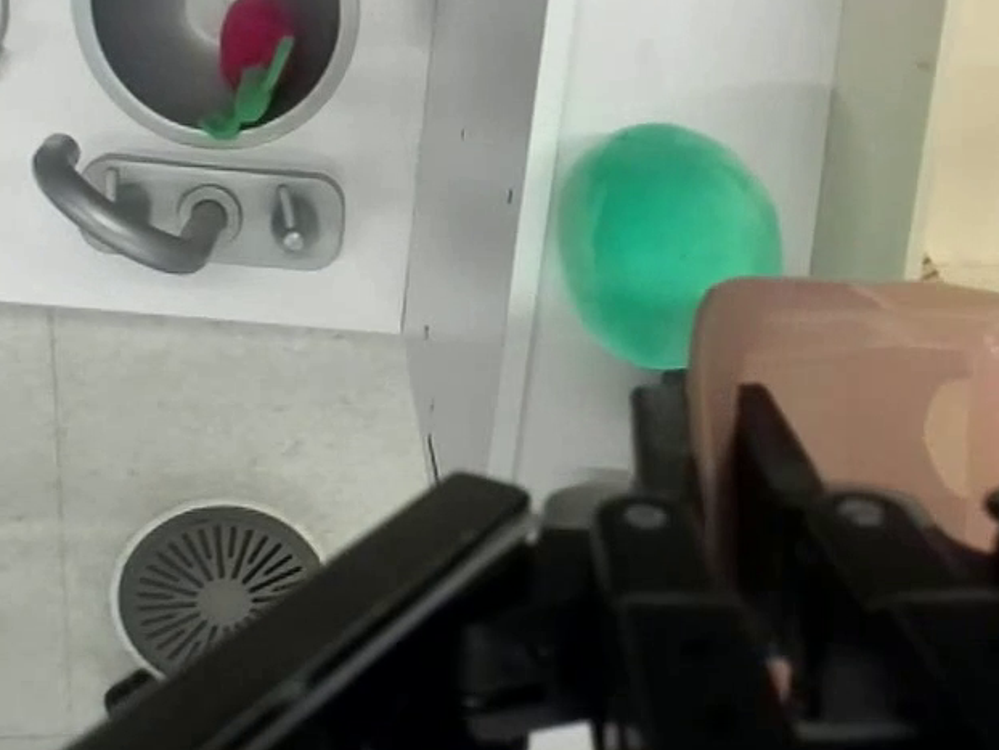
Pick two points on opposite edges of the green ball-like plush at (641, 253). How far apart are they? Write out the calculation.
Real size ≈ 5.8 cm
Edges: (580, 313), (738, 160)
Apparent size = √((738 - 580)² + (313 - 160)²) = 220 px
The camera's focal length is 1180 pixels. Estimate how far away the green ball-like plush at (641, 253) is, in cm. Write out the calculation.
Distance from the camera = focal length · real size / apparent size = 1180 · 5.8 / 220 = 31.1 cm
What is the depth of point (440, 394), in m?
0.540
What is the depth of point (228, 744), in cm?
9.1
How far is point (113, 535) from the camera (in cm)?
128.8
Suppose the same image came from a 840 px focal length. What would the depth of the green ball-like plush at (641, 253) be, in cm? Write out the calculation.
Distance from the camera = focal length · real size / apparent size = 840 · 5.8 / 220 = 22.1 cm
